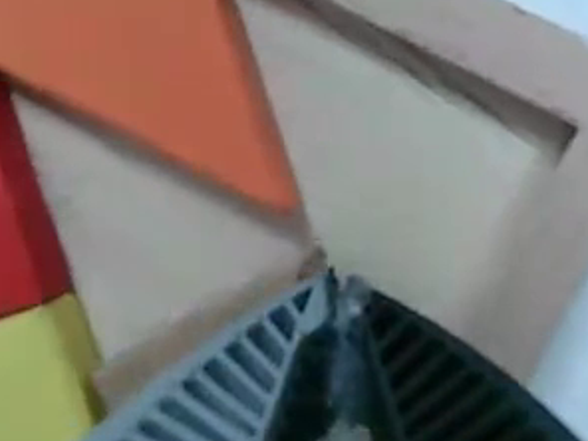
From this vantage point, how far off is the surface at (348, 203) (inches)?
4.5

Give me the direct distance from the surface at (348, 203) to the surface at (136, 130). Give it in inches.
1.1

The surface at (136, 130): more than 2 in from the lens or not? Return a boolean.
True

